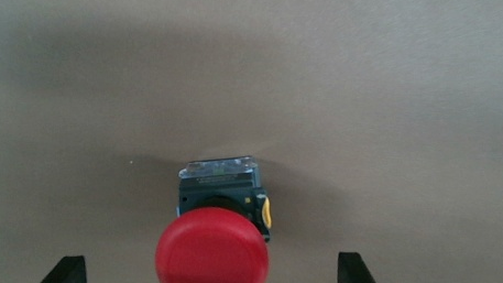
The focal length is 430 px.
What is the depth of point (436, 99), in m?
0.21
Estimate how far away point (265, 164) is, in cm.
21.5
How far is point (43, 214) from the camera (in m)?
0.22
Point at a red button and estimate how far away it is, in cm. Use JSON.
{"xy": [211, 260], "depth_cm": 14.0}
